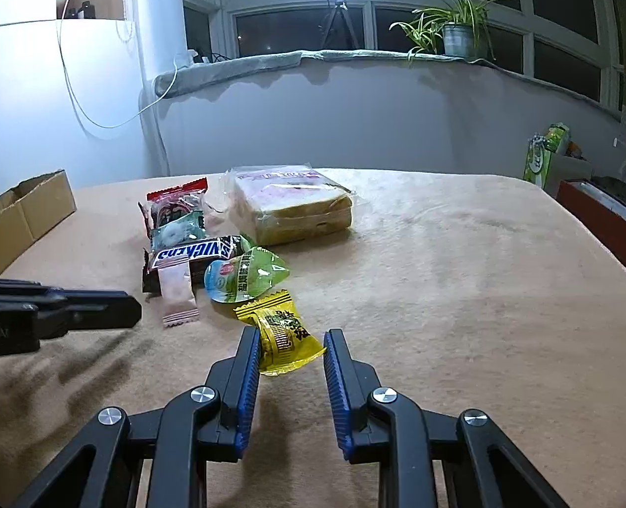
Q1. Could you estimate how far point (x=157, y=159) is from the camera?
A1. Approx. 80.5 cm.

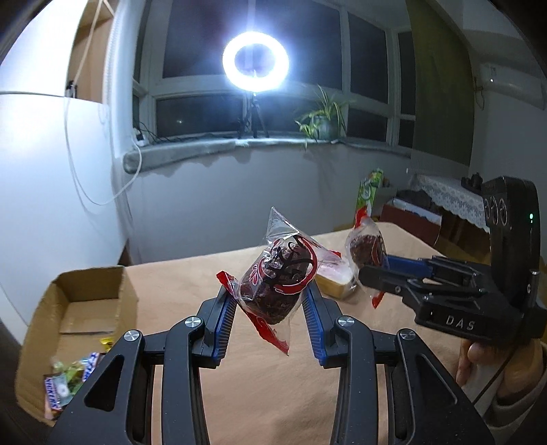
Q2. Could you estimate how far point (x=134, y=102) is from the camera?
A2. Approx. 89.9 cm.

